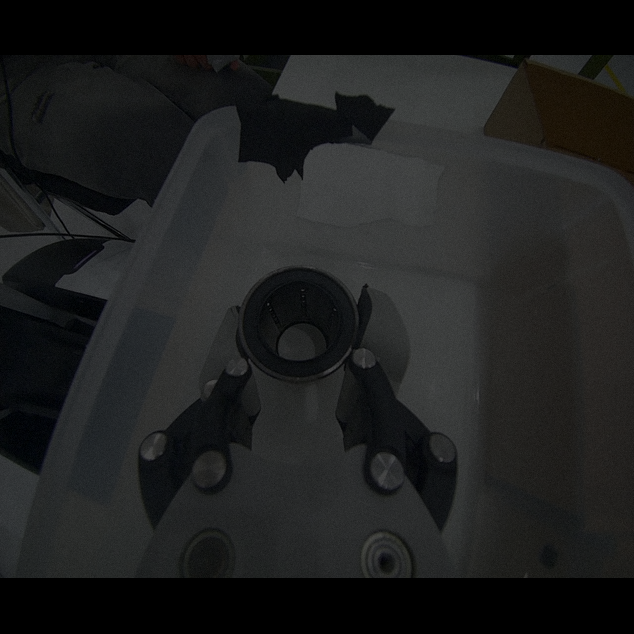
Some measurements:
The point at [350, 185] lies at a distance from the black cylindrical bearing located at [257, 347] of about 9.6 centimetres.
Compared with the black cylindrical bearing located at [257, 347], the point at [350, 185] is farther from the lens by 2.4 centimetres.
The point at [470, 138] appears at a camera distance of 9.3 centimetres.
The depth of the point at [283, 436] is 15.2 centimetres.
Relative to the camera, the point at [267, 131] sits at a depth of 10.7 centimetres.
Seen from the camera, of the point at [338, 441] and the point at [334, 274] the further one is the point at [334, 274].
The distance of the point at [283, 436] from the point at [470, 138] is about 18.4 centimetres.
